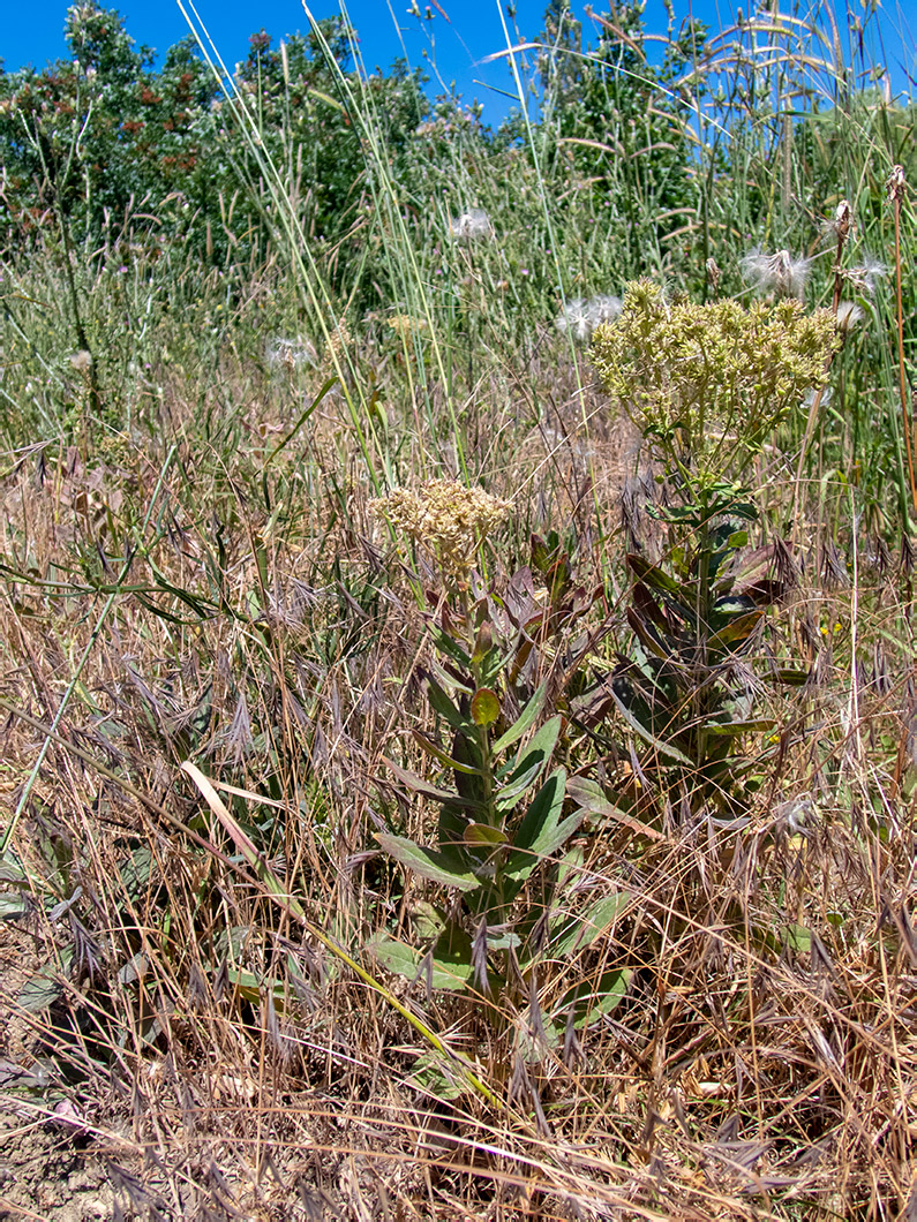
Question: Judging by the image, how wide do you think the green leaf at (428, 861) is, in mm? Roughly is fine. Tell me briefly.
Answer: Roughly 20 millimeters.

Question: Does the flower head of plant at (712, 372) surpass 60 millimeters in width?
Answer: yes

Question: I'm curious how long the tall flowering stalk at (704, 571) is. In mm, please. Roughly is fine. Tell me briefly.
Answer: Best guess, 356 millimeters.

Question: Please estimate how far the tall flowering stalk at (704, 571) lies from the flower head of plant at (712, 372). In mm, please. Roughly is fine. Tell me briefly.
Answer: 134 millimeters

